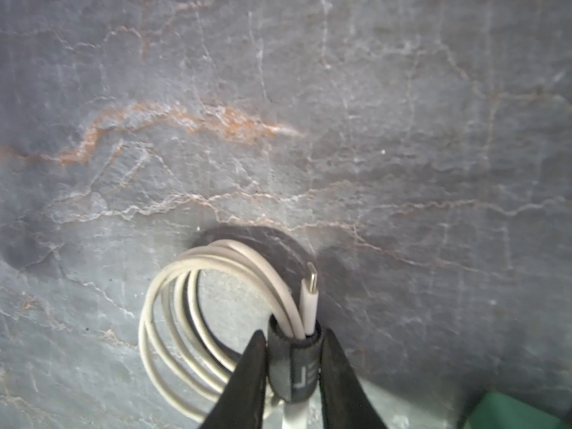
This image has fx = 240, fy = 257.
So which is further, point (279, 302) or point (7, 212)?
=> Point (7, 212) is further away.
Looking at this photo, what's the depth of the black strap @ (293, 367)? I need it in cm.
=> Estimated at 8.2 cm.
Tell me how far into the scene point (51, 181) sits, measured from the camera. I need it in cm.
=> Somewhere near 12.7 cm.
How long would a straight line from the black strap @ (293, 367) to point (509, 149) be? I need it in cm.
=> I get 9.1 cm.
Estimate how far from the lens point (509, 149) is. I need it in cm.
=> About 6.8 cm from the camera.
How much is the distance from point (279, 302) to point (7, 212)? I need it in cm.
=> Looks like 17.3 cm.
